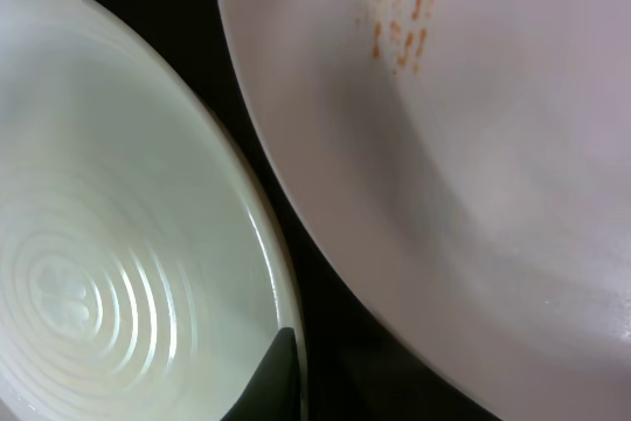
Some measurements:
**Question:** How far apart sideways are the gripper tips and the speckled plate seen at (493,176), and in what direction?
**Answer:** 4.0 cm to the right, approximately.

